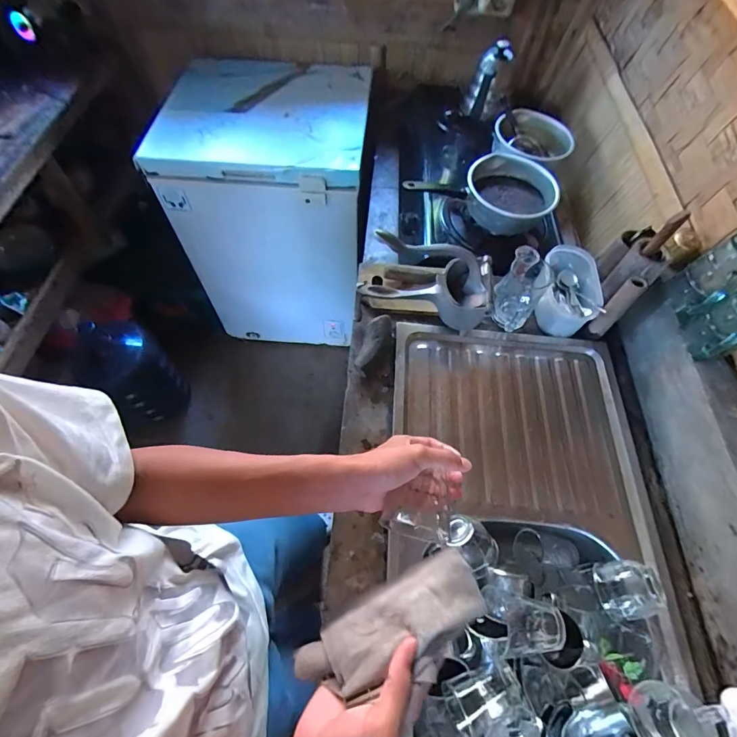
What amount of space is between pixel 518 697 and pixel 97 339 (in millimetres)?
1458

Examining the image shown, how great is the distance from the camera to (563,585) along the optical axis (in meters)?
0.597

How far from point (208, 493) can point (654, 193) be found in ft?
3.184

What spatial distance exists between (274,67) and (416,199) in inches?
32.11

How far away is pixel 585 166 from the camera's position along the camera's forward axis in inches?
40.57

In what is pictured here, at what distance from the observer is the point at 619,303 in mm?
680

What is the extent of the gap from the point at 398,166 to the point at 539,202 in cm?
49.5

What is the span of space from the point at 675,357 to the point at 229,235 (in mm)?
1204

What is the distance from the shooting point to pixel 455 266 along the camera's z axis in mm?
700

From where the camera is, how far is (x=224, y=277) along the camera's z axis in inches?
57.34

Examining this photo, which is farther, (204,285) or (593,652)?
(204,285)

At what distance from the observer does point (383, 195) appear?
1.104 meters

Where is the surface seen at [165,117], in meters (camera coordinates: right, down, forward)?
(-0.589, -0.729, 1.148)

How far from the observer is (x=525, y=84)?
126.6cm

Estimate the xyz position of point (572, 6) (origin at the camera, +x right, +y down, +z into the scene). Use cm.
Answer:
(57.0, -101.2, 110.6)

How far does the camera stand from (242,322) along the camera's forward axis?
1.663m

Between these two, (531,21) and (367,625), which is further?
(531,21)

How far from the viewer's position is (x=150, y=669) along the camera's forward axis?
278mm

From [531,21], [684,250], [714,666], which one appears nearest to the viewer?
[714,666]

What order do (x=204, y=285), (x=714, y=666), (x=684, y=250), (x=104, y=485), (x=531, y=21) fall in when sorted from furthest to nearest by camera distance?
(x=204, y=285) > (x=531, y=21) > (x=684, y=250) > (x=714, y=666) > (x=104, y=485)

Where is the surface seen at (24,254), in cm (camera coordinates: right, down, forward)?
(-107.7, -35.6, 123.7)

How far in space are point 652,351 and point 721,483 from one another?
245mm

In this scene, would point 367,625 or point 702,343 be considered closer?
point 367,625
